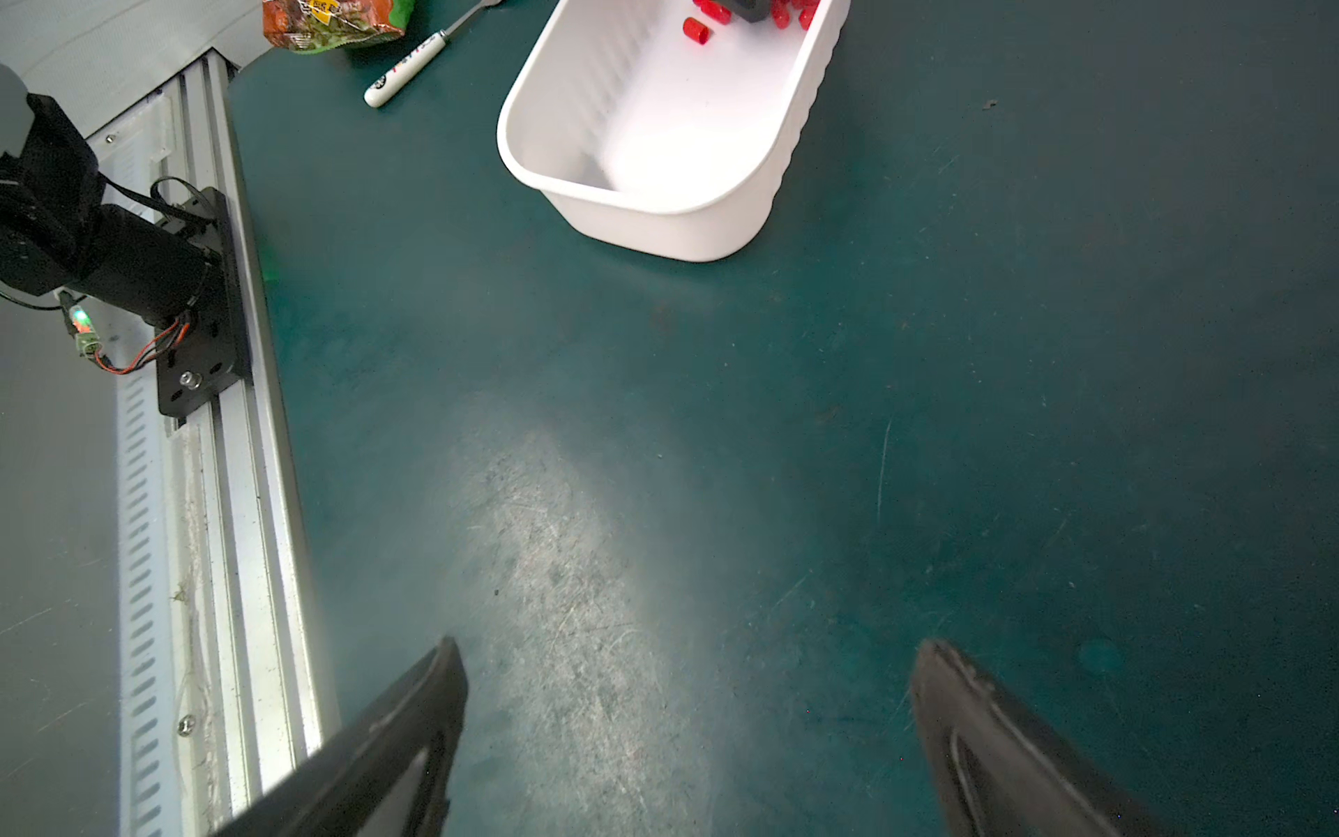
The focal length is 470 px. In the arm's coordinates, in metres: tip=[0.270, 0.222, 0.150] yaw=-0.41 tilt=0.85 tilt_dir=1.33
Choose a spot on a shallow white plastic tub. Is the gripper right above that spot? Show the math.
Shallow white plastic tub: at (648, 126)
Spot straight below the gripper: (738, 637)
Offset right in the image: about -0.052 m
Offset up in the image: about 0.313 m
Image right, in the arm's axes = (cos(yaw), sin(yaw)) = (cos(-0.41), sin(-0.41)) = (0.917, -0.399)
Image up, in the arm's axes = (-sin(yaw), cos(yaw)) = (0.399, 0.917)
Move = offset right * image right + offset up * image up = -0.052 * (0.917, -0.399) + 0.313 * (0.399, 0.917) = (0.077, 0.308) m
New position = tip + move = (0.270, 0.222) + (0.077, 0.308) = (0.347, 0.530) m
Length of the move = sqrt(0.077^2 + 0.308^2) = 0.317 m
Lined up (within 0.02 m)? 0.317 >= 0.02, so no
